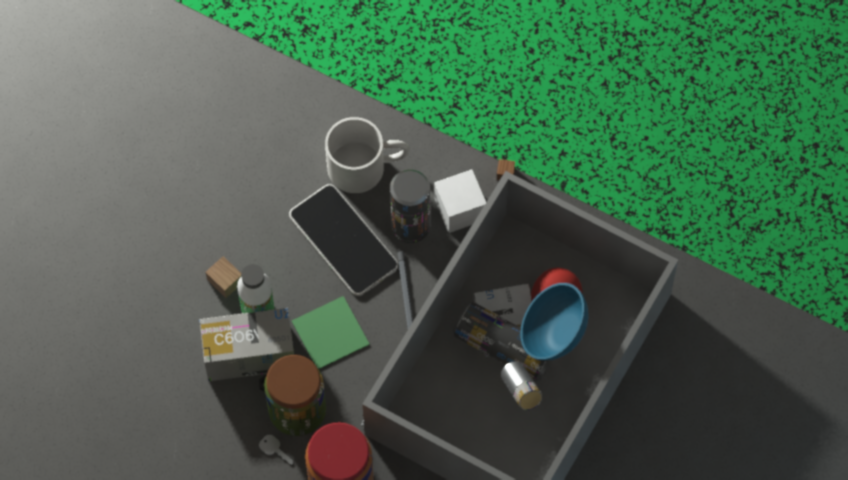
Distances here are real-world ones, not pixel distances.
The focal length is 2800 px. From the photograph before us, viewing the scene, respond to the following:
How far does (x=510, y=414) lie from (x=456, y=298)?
0.594 feet

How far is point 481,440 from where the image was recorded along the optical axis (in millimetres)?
3709

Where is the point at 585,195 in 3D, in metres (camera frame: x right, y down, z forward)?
(0.278, -0.077, 4.812)

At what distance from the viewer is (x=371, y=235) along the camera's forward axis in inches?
150.41

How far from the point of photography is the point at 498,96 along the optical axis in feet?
16.035

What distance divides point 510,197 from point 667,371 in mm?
315

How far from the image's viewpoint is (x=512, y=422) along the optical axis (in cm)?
371.9

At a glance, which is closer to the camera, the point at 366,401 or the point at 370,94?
the point at 366,401

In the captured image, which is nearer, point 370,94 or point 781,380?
point 781,380

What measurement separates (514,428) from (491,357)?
0.105m

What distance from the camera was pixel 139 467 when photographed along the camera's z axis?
370.0 centimetres

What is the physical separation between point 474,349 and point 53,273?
1.914 ft

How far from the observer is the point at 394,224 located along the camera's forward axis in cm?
379.1

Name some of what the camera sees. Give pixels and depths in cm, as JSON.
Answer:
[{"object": "phone", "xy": [343, 240], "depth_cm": 381.8}, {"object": "can", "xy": [497, 339], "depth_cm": 368.7}]

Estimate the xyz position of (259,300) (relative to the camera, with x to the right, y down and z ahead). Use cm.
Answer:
(-21.7, 8.0, 369.3)

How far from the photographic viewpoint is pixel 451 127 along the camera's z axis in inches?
191.50

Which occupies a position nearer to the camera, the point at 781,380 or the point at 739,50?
the point at 781,380

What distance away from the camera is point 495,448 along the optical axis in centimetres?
370.5
